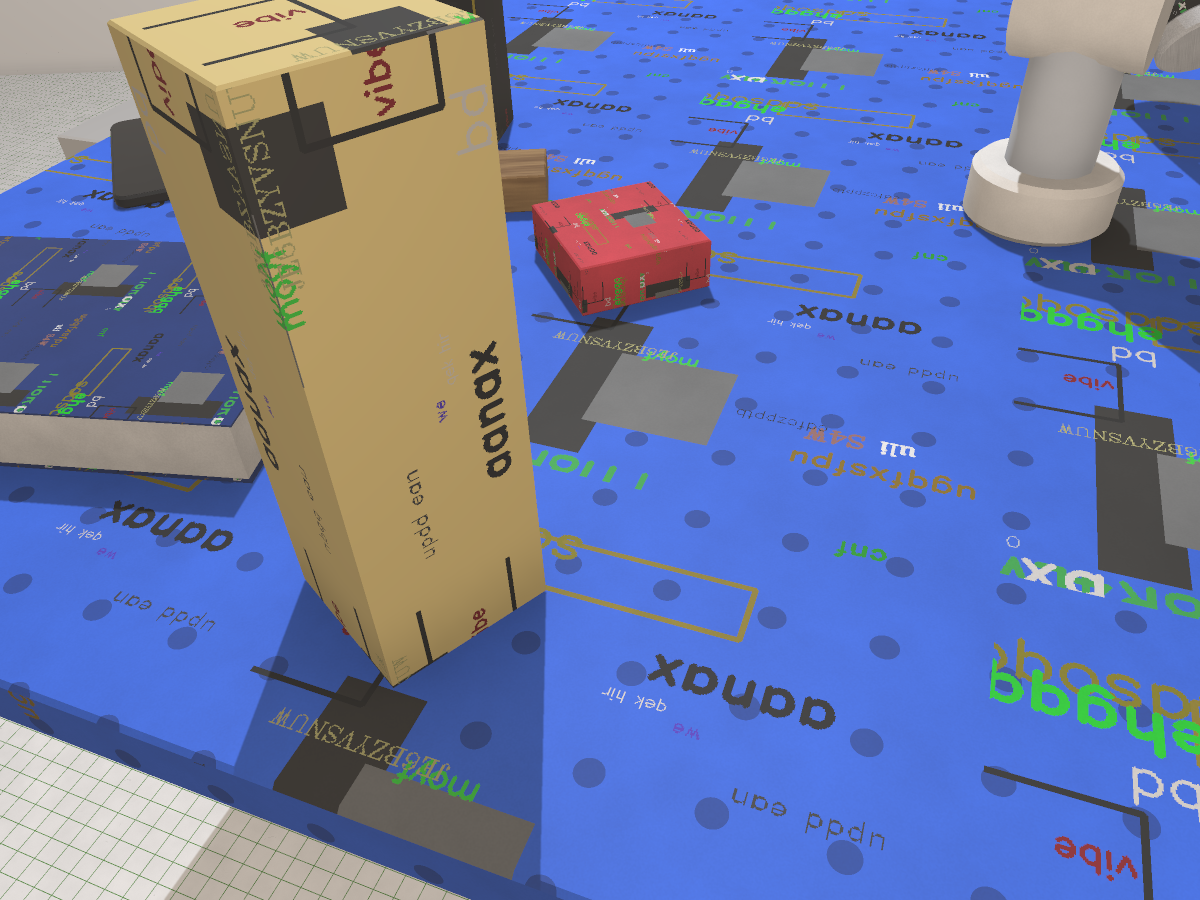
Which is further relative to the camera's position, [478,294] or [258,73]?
[478,294]

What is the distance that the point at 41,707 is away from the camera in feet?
1.093

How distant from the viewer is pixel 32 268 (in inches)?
19.68

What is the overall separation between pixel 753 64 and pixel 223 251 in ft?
2.162

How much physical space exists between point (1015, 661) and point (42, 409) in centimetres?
40.2

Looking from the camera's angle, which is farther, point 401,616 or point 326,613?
point 326,613

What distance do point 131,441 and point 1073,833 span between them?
0.385 metres

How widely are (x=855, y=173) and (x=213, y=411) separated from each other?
44.0 cm

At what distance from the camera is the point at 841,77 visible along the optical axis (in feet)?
2.514

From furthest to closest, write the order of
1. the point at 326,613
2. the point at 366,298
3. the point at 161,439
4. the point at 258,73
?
the point at 161,439
the point at 326,613
the point at 366,298
the point at 258,73

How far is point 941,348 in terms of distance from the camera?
1.546ft

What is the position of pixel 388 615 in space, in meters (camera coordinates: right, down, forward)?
(-0.069, 0.054, 0.306)

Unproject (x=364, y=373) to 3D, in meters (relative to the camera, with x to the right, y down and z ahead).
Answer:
(-0.063, -0.021, 0.252)

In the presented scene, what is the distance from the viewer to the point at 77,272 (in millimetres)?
495

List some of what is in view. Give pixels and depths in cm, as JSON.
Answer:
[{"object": "box", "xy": [358, 294], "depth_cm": 23.9}]

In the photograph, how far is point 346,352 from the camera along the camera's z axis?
24.5 cm

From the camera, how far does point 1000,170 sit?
0.544m

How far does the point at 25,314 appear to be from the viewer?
1.523 feet
